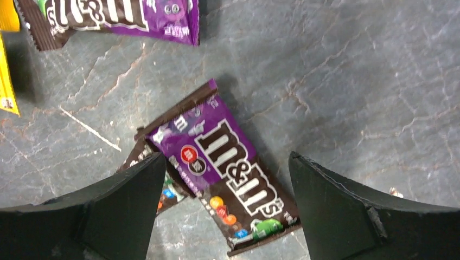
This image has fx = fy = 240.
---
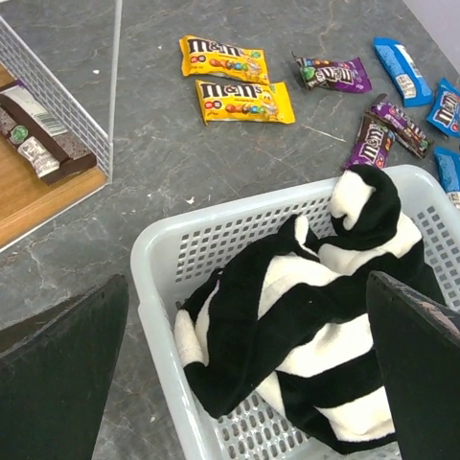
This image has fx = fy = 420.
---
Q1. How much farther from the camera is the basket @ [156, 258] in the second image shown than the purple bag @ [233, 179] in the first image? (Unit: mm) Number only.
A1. 184

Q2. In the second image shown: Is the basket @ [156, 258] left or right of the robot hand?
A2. left

